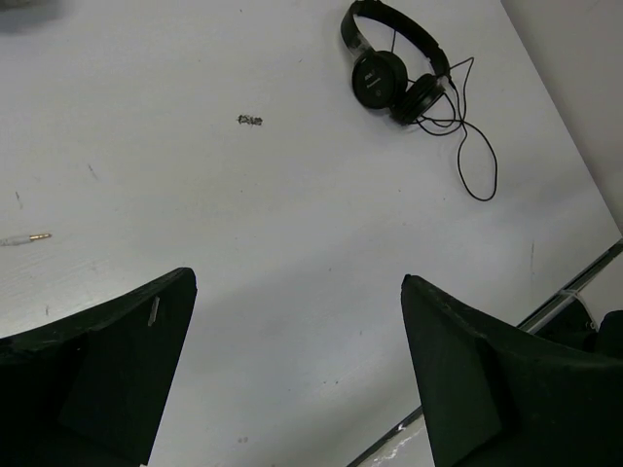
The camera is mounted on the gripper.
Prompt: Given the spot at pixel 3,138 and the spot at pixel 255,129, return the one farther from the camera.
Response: The spot at pixel 255,129.

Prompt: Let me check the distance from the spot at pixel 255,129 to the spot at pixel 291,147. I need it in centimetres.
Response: 4.6cm.

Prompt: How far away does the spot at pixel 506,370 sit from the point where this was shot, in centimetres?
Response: 7.2cm.

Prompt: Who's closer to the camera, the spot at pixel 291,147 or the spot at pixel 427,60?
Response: The spot at pixel 291,147.

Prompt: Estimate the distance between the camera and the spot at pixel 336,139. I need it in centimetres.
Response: 48.0cm.

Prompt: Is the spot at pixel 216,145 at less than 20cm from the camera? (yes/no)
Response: No.

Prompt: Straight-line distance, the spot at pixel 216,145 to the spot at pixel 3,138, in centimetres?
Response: 19.1cm.

